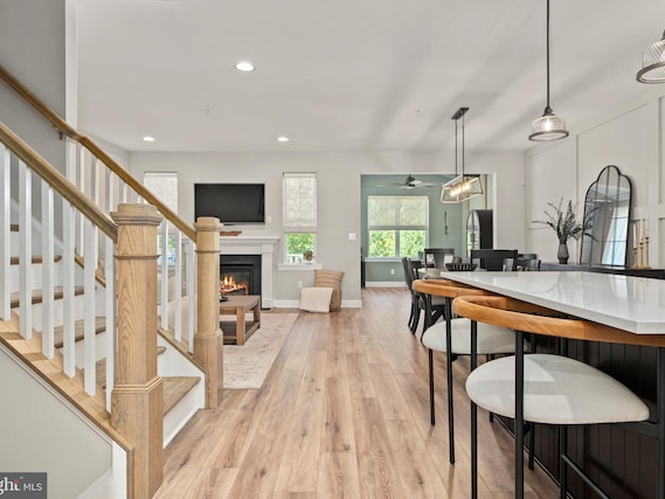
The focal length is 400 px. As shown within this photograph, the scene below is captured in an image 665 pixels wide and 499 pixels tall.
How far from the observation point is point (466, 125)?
5.24 metres

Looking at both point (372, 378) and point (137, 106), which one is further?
point (137, 106)

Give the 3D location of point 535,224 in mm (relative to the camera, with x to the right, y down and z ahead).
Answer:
(3306, -397, 6437)

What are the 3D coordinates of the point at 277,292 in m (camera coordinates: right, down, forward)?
(-0.93, 0.74, 6.82)

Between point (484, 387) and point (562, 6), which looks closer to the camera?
point (484, 387)

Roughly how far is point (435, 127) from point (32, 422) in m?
5.13

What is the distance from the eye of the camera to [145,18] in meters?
2.82

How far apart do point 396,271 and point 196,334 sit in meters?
8.26

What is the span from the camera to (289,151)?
674 centimetres

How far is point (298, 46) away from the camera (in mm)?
3182

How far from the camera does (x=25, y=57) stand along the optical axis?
2.64 metres

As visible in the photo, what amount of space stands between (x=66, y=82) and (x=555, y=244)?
6.06 meters

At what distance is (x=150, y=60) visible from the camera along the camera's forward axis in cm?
346

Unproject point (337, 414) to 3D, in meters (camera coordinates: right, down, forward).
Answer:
(0.03, 1.02, 2.48)

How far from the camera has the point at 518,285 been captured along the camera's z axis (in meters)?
1.71

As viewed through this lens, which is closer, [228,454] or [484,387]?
[484,387]

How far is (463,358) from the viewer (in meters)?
3.74

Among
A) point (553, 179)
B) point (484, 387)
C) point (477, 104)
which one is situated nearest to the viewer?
point (484, 387)

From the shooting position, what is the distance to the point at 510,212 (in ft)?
22.2

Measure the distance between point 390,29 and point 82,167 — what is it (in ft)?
8.02

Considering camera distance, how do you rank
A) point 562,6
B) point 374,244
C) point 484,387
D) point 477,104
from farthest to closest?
1. point 374,244
2. point 477,104
3. point 562,6
4. point 484,387

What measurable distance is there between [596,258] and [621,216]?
567mm

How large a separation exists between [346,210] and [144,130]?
3.23 m
